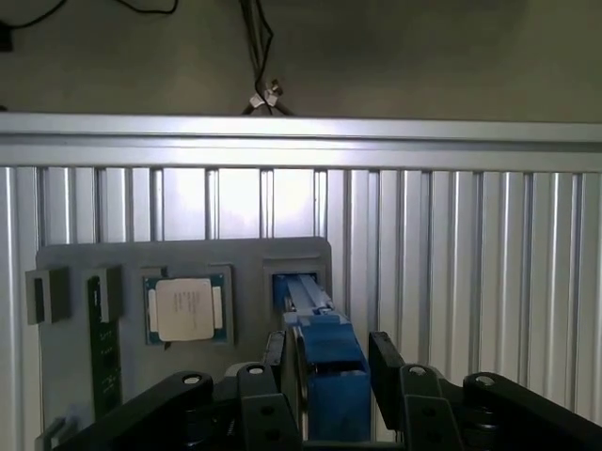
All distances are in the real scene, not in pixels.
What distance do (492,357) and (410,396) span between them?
0.797ft

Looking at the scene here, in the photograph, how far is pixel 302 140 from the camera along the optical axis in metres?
0.27

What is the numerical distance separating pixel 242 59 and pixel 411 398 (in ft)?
3.75

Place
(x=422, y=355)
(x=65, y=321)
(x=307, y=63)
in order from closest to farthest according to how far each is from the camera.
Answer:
(x=65, y=321)
(x=422, y=355)
(x=307, y=63)

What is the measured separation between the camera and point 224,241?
0.26 meters

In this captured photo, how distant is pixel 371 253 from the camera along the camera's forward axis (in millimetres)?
276

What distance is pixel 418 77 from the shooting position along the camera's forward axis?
3.611ft

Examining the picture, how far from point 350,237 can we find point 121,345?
7.09 inches

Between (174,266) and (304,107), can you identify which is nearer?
(174,266)

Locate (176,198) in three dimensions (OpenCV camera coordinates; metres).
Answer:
(-0.089, -0.022, 0.266)

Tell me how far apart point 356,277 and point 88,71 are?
112.1 centimetres

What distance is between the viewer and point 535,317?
0.28 m

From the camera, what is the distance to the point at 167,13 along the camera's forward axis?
1.06 meters

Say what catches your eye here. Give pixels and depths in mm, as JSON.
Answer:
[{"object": "disk", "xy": [322, 376], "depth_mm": 114}, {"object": "grey holder", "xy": [187, 256], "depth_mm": 260}]

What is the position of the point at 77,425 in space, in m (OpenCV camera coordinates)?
(-0.156, 0.137, 0.256)

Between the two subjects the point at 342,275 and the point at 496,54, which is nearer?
the point at 342,275

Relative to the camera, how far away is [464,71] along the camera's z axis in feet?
3.64

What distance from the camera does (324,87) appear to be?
1083 mm
